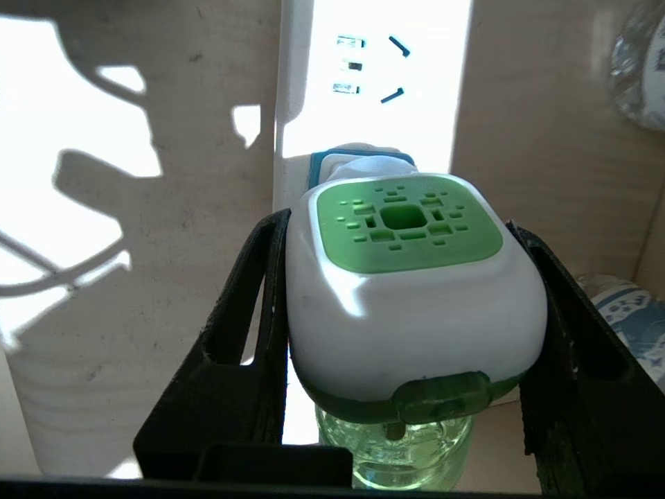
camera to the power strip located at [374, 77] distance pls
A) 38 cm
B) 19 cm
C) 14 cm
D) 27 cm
B)

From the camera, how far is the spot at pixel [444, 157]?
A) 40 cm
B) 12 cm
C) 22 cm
C)

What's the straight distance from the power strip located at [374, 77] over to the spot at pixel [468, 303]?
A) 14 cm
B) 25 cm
A)

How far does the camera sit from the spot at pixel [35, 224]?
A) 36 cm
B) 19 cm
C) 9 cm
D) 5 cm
B)

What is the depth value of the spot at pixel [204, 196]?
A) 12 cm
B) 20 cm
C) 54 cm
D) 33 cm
B)

